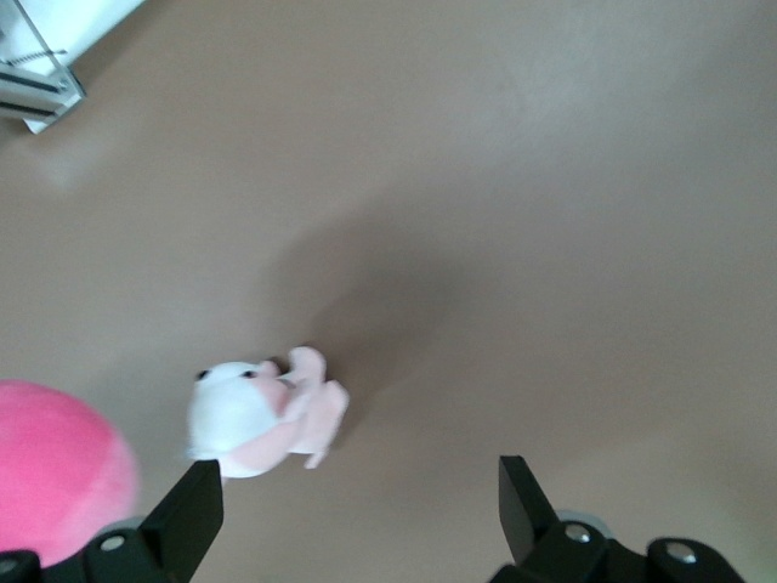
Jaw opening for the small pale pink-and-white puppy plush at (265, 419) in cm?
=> Side to side, the width of the small pale pink-and-white puppy plush at (265, 419) is about 9.2 cm.
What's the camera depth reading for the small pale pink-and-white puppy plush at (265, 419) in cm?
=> The estimated depth of the small pale pink-and-white puppy plush at (265, 419) from the camera is 39.0 cm.
